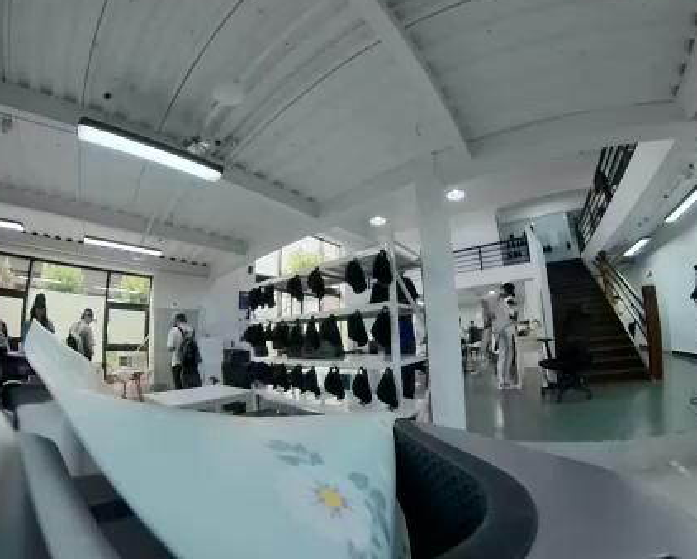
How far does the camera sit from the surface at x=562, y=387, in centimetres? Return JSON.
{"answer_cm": 211.5}
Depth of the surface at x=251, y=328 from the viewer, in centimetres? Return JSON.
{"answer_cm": 273.5}
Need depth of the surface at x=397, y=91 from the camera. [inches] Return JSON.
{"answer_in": 62.2}
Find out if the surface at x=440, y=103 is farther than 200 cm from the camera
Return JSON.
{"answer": false}
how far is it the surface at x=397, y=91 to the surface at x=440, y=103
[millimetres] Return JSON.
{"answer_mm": 336}
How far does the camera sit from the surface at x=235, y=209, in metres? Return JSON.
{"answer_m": 3.264}
